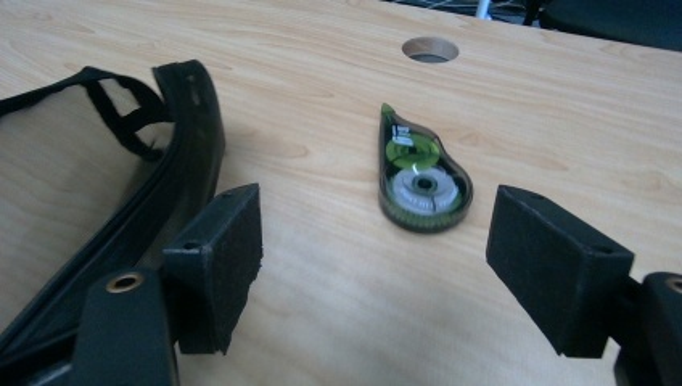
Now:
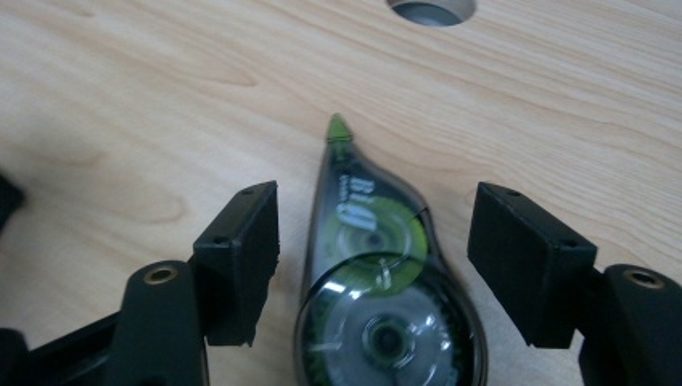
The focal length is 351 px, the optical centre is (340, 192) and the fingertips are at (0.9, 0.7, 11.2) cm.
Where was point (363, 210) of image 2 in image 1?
[405, 138]
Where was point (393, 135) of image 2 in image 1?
[415, 116]
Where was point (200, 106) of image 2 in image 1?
[304, 107]
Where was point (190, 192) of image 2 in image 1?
[308, 143]
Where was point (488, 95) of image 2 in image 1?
[469, 95]
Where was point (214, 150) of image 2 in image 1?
[317, 126]
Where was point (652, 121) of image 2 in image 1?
[567, 102]
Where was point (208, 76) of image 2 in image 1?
[305, 93]
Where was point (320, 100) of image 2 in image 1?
[372, 102]
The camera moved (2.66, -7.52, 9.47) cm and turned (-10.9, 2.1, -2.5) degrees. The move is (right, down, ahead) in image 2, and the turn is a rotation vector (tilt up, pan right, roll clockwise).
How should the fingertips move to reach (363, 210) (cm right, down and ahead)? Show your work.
In image 1: (405, 138)
Lens distortion: small
Corrected for the turn = (405, 138) rotated by (10.9, -2.1, 2.5) degrees = (398, 70)
Disparity in y = 70 − 210 = -140 px
Pixels from centre = 70 − 192 = -122 px
Depth = (focal length × move down − pixels from centre × move ahead) ÷ disparity = (351 × (-7.52) − (-122) × 9.47) ÷ (-140) = (-2639.52 − (-1155.34)) ÷ (-140) = -1484.18 ÷ (-140) = 10.6 cm
Right of the camera = (x − centre x) × depth ÷ focal length = (363 − 340) × 10.6 ÷ 351 = 0.7 cm
Down from the camera = (y − centre y) × depth ÷ focal length = (210 − 192) × 10.6 ÷ 351 = 0.5 cm
From the fingertips = (right, down, depth) − fingertips = (0.7, 0.5, 10.6) − (0.9, 0.7, 11.2) = (-0.2, -0.2, -0.6) cm
Is that point where the fingertips would close? yes
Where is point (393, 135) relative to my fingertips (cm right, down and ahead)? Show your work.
In image 1: (415, 116)
Lens distortion: small
Corrected for the turn = (415, 116) rotated by (10.9, -2.1, 2.5) degrees = (411, 46)
Disparity in y = 46 − 135 = -89 px
Pixels from centre = 46 − 192 = -146 px
Depth = (focal length × move down − pixels from centre × move ahead) ÷ disparity = (351 × (-7.52) − (-146) × 9.47) ÷ (-89) = (-2639.52 − (-1382.62)) ÷ (-89) = -1256.9 ÷ (-89) = 14.1 cm
Right of the camera = (x − centre x) × depth ÷ focal length = (393 − 340) × 14.1 ÷ 351 = 2.1 cm
Down from the camera = (y − centre y) × depth ÷ focal length = (135 − 192) × 14.1 ÷ 351 = -2.3 cm
From the fingertips = (right, down, depth) − fingertips = (2.1, -2.3, 14.1) − (0.9, 0.7, 11.2) = (1.2, -3.0, 2.9) cm
Is that point where the fingertips would close? no
